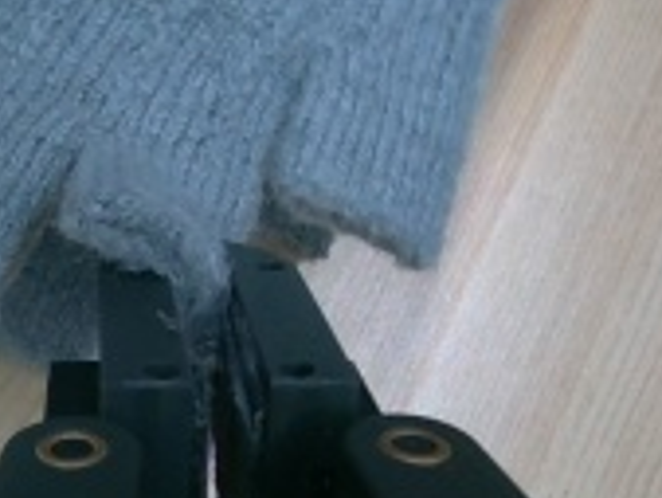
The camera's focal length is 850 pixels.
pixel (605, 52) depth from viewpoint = 19 cm
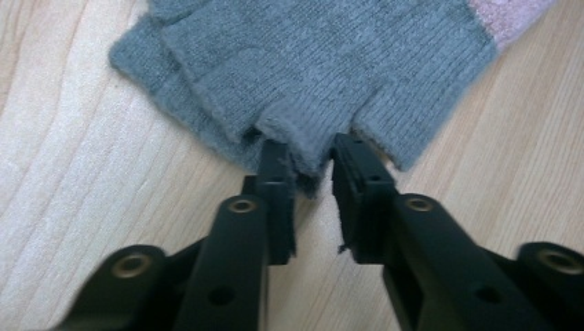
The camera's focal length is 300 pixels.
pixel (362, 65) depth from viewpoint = 11 cm
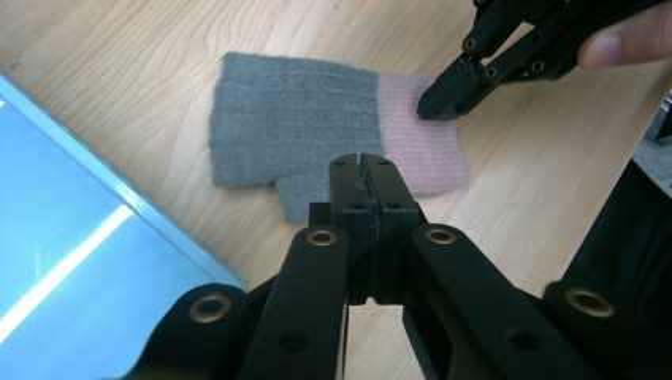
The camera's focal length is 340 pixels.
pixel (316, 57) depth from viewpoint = 23 cm
